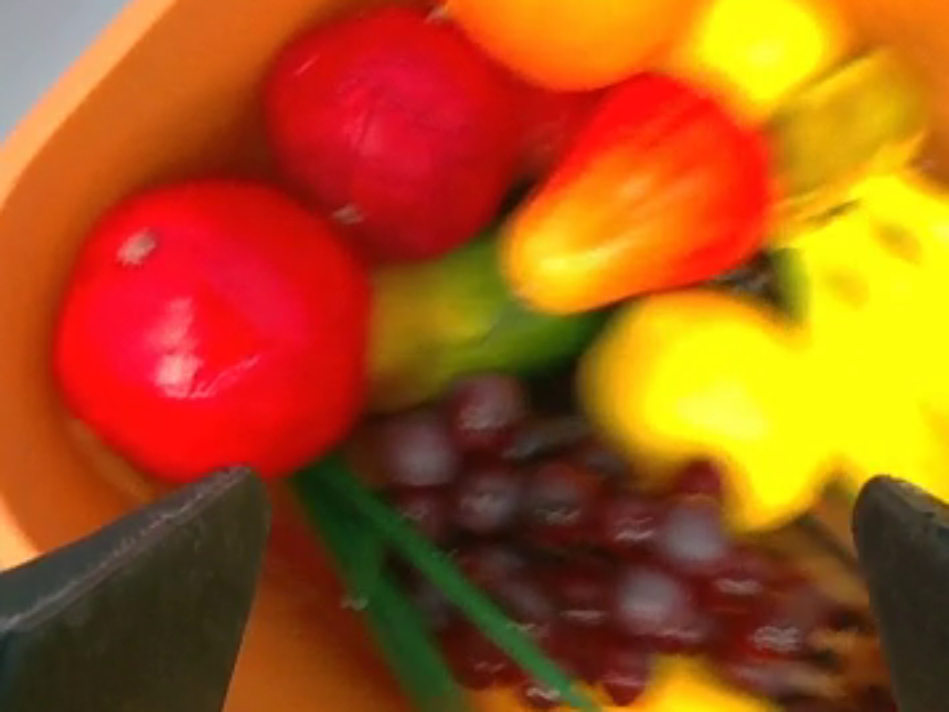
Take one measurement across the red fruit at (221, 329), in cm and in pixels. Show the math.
True size ≈ 7.2 cm
Opposite edges: (57, 329), (366, 329)
Size in the image = 366 − 57 = 309 px
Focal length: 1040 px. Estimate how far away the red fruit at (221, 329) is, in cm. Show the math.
Distance = focal length × true size ÷ size in the image = 1040 × 7.2 ÷ 309 = 24.2 cm
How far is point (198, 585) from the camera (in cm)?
12.3
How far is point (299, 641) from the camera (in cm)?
26.6
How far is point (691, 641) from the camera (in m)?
0.271
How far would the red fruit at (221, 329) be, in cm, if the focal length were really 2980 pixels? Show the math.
Distance = focal length × true size ÷ size in the image = 2980 × 7.2 ÷ 309 = 69.4 cm
